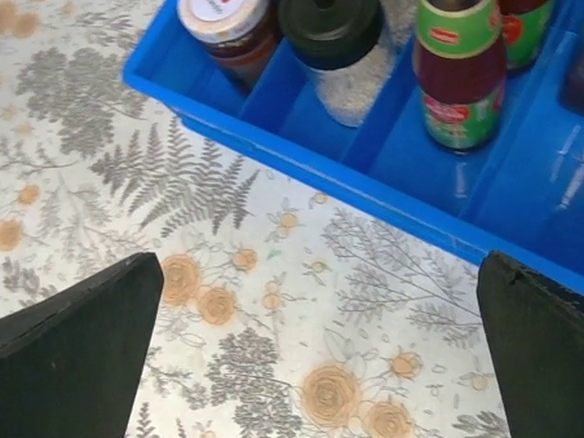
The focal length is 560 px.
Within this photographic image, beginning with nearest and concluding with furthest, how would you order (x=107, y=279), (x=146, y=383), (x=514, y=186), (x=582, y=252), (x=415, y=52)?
(x=107, y=279), (x=415, y=52), (x=582, y=252), (x=514, y=186), (x=146, y=383)

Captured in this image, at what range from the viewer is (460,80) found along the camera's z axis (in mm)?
289

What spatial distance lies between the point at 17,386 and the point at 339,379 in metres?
0.317

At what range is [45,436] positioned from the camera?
9.3cm

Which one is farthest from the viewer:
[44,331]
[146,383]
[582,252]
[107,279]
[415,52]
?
[146,383]

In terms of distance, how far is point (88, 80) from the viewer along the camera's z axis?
0.521 metres

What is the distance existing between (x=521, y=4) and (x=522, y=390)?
265 mm

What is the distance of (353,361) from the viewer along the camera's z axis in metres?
0.382

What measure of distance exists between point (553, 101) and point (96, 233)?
14.58 inches

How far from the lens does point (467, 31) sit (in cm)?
25.4

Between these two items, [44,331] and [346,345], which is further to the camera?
[346,345]

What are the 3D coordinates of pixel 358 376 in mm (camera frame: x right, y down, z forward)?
(45, 105, 378)

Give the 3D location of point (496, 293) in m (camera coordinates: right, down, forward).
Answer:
(0.048, 0.018, 0.129)

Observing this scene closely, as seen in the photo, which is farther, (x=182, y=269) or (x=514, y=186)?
(x=182, y=269)

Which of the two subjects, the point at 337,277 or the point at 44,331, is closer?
the point at 44,331

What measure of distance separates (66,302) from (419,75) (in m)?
0.248

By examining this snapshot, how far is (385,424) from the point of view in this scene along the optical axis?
0.365 m

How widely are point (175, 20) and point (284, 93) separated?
96 mm

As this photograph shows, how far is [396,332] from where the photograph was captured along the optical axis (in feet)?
1.239

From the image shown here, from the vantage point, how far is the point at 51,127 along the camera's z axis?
1.703 feet

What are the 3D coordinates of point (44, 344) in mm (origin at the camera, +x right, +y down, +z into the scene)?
(-40, 20, 92)

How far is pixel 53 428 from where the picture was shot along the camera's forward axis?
9.6cm

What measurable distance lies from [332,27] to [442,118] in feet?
0.282
